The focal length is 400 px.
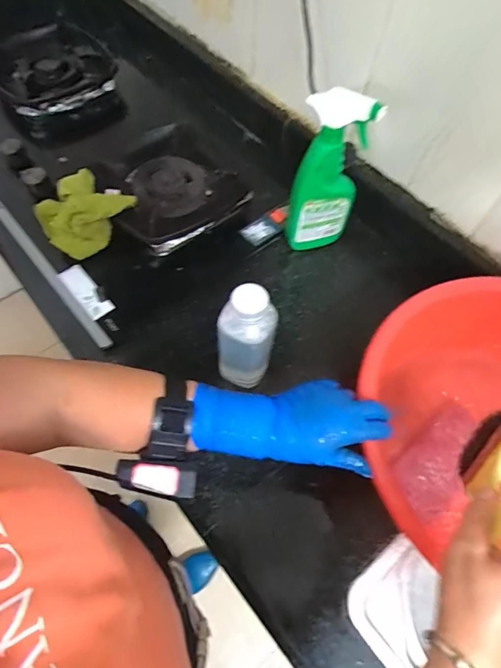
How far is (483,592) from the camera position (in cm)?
25.7

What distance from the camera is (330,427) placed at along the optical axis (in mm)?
381

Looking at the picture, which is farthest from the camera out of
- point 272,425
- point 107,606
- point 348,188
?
point 348,188

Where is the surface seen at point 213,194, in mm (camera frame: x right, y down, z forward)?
(-64, -240, 685)

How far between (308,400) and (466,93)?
433 millimetres

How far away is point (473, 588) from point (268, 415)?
0.20 m

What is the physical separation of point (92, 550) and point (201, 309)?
0.42 meters

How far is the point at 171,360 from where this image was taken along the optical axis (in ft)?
1.90

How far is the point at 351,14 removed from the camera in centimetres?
53.2

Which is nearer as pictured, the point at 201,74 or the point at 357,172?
the point at 357,172

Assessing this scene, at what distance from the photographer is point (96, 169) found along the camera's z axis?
2.269 feet

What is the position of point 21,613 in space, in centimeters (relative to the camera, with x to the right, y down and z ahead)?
(-11.3, 13.8, 19.2)

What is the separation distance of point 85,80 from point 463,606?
98.4 cm

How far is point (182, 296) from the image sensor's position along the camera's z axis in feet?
2.09

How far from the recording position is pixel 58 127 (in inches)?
32.55

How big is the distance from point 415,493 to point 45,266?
0.63 m

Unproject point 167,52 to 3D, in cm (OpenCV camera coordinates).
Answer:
(-17.1, -58.2, 82.9)

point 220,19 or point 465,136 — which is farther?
point 220,19

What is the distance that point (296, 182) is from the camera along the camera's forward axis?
0.57 meters

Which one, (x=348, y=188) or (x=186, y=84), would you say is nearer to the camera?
(x=348, y=188)

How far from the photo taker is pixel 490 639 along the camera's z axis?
25.2 cm

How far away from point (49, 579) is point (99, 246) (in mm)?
522

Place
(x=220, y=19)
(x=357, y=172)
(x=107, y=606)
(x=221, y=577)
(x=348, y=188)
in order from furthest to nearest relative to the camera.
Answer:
(x=221, y=577), (x=220, y=19), (x=357, y=172), (x=348, y=188), (x=107, y=606)
